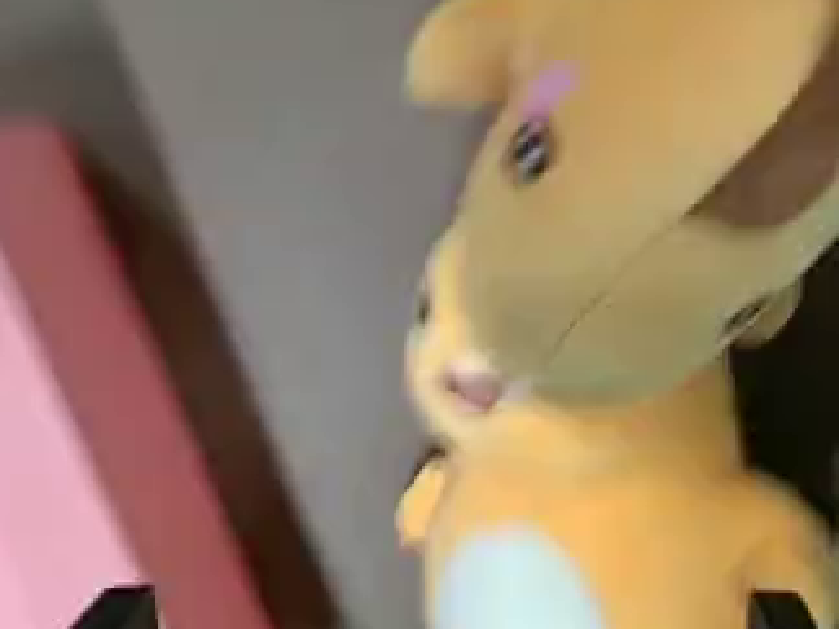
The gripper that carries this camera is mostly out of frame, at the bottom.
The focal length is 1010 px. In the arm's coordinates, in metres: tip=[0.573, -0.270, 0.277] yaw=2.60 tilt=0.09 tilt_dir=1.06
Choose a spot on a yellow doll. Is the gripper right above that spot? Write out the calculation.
Yellow doll: at (596, 544)
Going straight down, the gripper lands at: (487, 373)
Offset right in the picture ≈ 0.034 m
Offset up in the picture ≈ -0.081 m
Picture right, in the arm's axes = (cos(yaw), sin(yaw)) = (cos(2.60), sin(2.60)) = (-0.857, 0.516)
Picture up, in the arm's axes = (-sin(yaw), cos(yaw)) = (-0.516, -0.857)
Move = offset right * picture right + offset up * picture up = 0.034 * (-0.857, 0.516) + (-0.081) * (-0.516, -0.857) = (0.013, 0.087) m
Target = tip + move = (0.573, -0.270) + (0.013, 0.087) = (0.586, -0.183) m
Distance to move = sqrt(0.013^2 + 0.087^2) = 0.088 m
Lined up (within 0.02 m)? 0.088 >= 0.02, so no
